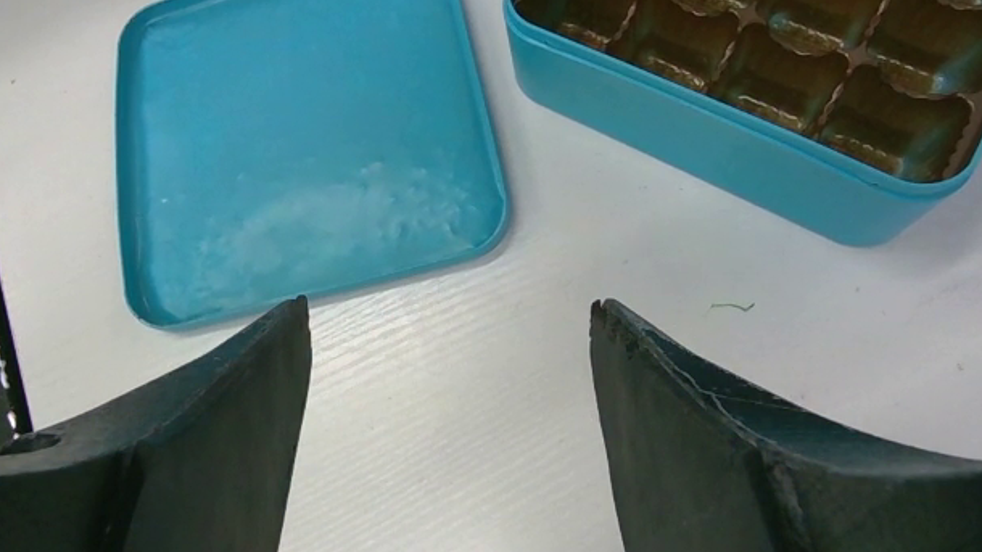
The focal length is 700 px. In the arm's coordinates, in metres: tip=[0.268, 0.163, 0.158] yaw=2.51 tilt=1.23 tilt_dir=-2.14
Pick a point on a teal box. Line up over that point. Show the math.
Teal box: pixel (742, 152)
Going straight down, the gripper lands at: (509, 393)
Error right in the picture ≈ 0.094 m
Error up in the picture ≈ 0.083 m
Picture right, in the arm's axes = (cos(yaw), sin(yaw)) = (cos(2.51), sin(2.51)) = (-0.807, 0.590)
Picture up, in the arm's axes = (-sin(yaw), cos(yaw)) = (-0.590, -0.807)
Move = error right · picture right + error up · picture up = 0.094 · (-0.807, 0.590) + 0.083 · (-0.590, -0.807) = (-0.125, -0.012) m
Target = tip + move = (0.268, 0.163) + (-0.125, -0.012) = (0.143, 0.151) m
Distance to move = √((-0.125)² + (-0.012)²) = 0.126 m
Lined up before moving (within 0.02 m)? 0.126 ≥ 0.02, so no
